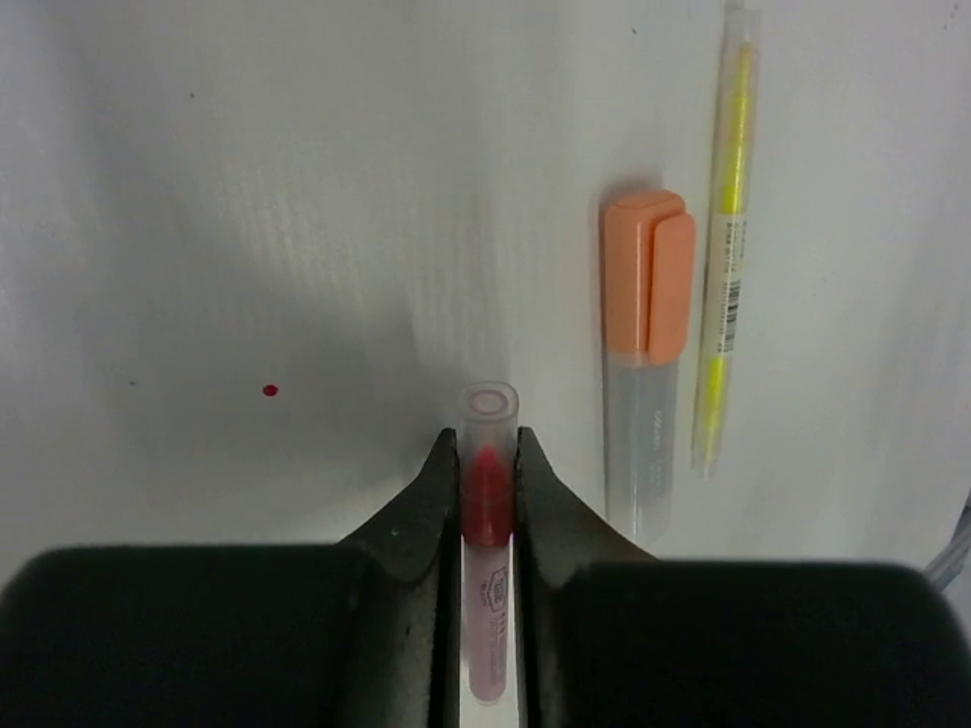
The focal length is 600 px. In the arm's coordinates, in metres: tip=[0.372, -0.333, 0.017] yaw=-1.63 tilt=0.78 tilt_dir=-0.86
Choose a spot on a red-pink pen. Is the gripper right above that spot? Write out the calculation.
Red-pink pen: at (490, 402)
Spot straight below the gripper: (470, 428)
Offset right in the picture ≈ -0.004 m
Offset up in the picture ≈ 0.014 m
Picture right, in the arm's axes = (cos(yaw), sin(yaw)) = (cos(-1.63), sin(-1.63)) = (-0.059, -0.998)
Picture up, in the arm's axes = (-sin(yaw), cos(yaw)) = (0.998, -0.059)
Move = offset right × picture right + offset up × picture up = -0.004 × (-0.059, -0.998) + 0.014 × (0.998, -0.059) = (0.014, 0.003) m
Goal = tip + move = (0.372, -0.333) + (0.014, 0.003) = (0.386, -0.330) m
Distance to move = √(0.014² + 0.003²) = 0.014 m
Lined up (within 0.02 m)? 0.014 < 0.02, so yes
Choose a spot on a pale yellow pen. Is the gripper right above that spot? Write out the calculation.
Pale yellow pen: at (739, 53)
Spot straight below the gripper: (470, 428)
Offset right in the picture ≈ 0.088 m
Offset up in the picture ≈ 0.093 m
Picture right, in the arm's axes = (cos(yaw), sin(yaw)) = (cos(-1.63), sin(-1.63)) = (-0.059, -0.998)
Picture up, in the arm's axes = (-sin(yaw), cos(yaw)) = (0.998, -0.059)
Move = offset right × picture right + offset up × picture up = 0.088 × (-0.059, -0.998) + 0.093 × (0.998, -0.059) = (0.088, -0.093) m
Goal = tip + move = (0.372, -0.333) + (0.088, -0.093) = (0.460, -0.426) m
Distance to move = √(0.088² + (-0.093)²) = 0.128 m
Lined up (within 0.02 m)? 0.128 ≥ 0.02, so no
